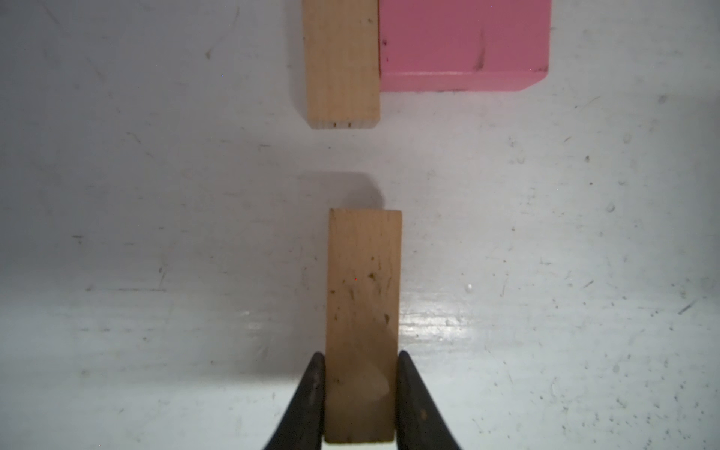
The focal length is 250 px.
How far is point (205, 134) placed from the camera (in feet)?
0.307

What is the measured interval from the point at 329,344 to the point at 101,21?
129 mm

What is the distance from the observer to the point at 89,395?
10.1 centimetres

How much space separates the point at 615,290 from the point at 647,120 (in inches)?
2.83

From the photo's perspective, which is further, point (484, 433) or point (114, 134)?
point (484, 433)

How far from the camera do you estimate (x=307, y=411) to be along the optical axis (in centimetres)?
6.7

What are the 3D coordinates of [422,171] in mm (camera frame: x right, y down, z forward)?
(26, -18, 102)

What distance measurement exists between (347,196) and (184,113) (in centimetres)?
6.6

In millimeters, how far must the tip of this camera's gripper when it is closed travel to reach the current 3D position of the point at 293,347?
30

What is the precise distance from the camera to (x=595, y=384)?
0.123 metres

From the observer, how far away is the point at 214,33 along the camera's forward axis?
9.0 centimetres

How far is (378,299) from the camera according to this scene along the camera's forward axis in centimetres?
8.4

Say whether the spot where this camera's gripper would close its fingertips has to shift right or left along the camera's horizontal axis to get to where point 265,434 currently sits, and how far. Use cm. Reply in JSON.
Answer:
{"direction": "left", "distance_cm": 4.1}

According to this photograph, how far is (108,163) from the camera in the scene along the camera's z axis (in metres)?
0.092

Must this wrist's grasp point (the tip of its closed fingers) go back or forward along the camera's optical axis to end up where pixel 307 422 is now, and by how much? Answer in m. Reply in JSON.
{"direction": "back", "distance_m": 0.031}

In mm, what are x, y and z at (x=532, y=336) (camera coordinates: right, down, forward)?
(80, 50, 116)

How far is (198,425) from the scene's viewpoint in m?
0.107

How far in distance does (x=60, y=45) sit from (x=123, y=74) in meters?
0.021

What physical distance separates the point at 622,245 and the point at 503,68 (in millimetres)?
97

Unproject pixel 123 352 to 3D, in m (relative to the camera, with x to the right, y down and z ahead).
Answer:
(-0.094, 0.049, 0.100)

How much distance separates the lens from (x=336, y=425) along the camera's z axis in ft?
0.280

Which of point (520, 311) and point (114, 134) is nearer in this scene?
point (114, 134)

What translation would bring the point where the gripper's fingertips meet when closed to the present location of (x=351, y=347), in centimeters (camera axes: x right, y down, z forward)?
(-0.2, -1.1, -1.1)

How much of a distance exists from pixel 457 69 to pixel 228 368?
13.9cm
